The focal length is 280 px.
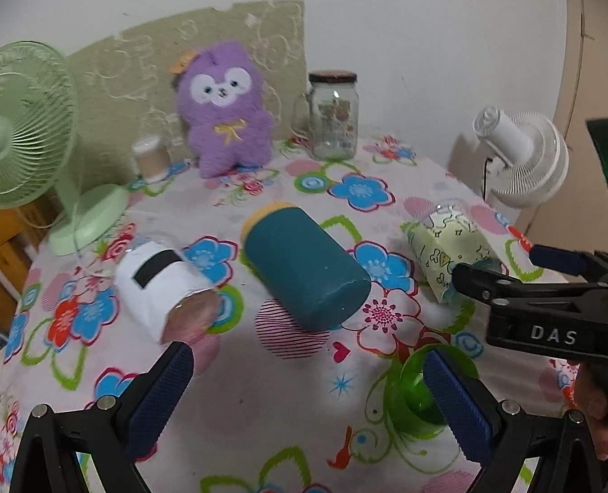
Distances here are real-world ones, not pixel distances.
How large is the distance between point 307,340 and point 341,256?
2.76 inches

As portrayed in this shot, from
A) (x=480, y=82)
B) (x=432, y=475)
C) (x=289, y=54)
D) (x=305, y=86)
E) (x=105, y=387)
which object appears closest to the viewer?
(x=432, y=475)

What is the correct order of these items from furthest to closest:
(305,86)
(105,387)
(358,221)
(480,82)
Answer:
(480,82) > (305,86) > (358,221) > (105,387)

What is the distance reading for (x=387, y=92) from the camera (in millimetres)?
522

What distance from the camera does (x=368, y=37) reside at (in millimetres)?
426

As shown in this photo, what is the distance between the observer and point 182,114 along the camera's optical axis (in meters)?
0.37

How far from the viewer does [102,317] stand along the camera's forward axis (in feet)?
0.73

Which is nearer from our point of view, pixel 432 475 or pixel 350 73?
pixel 432 475

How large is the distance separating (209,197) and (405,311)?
29.1 centimetres

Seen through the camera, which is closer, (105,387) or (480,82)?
(105,387)

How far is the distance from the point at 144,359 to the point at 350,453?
0.18 metres

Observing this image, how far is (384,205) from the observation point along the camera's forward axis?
13.03 inches

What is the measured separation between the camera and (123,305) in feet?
0.77

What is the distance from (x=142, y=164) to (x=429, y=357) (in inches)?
18.90

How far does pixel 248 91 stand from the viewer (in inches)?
14.30

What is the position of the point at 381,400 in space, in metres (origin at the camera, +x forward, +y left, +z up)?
(0.165, -0.054, -0.106)

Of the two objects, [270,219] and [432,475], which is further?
[270,219]

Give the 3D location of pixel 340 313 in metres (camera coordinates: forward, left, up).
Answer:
(0.198, -0.026, -0.049)

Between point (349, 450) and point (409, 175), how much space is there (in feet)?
1.22

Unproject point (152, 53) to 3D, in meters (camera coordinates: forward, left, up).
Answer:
(0.323, 0.247, 0.324)

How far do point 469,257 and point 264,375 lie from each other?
0.579 feet

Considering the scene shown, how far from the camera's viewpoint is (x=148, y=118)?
0.39 m

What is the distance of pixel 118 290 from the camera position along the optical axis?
0.606 ft
